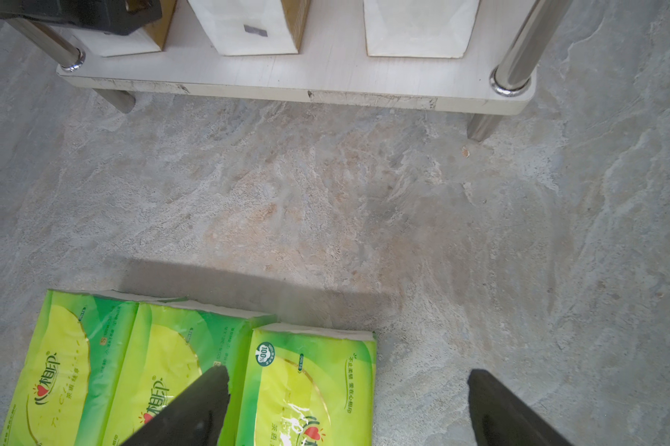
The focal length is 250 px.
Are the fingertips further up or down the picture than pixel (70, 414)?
up
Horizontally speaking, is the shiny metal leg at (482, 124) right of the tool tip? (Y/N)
Y
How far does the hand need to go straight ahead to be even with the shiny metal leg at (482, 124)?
20.6 cm
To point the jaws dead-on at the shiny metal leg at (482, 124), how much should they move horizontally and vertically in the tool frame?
right: 13.3 cm; up: 6.9 cm
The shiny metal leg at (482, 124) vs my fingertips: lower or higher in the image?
higher
